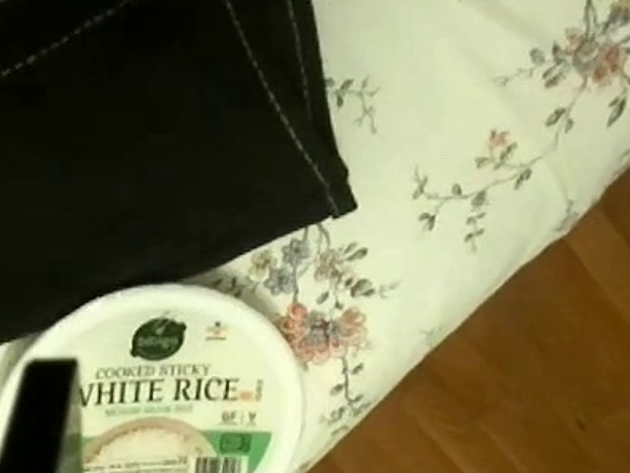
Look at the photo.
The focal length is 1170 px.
Input: Of the white bowl near <174, 424> and the spot at <3, 27>, is the latter farther from the camera?
Output: No
Input: Of the spot at <237, 56> and the spot at <474, 340>, is the latter farther from the camera?
Output: Yes
Input: Of the spot at <600, 457> and the spot at <528, 34>, is the latter farther from the camera?
Output: No
Input: Of the spot at <425, 70> and the spot at <587, 233>, is the latter farther from the camera?
Output: Yes
Input: what's the real distance the white bowl near <174, 424> to the spot at <474, 340>
In centimeters, please.
Output: ~90.1 centimetres
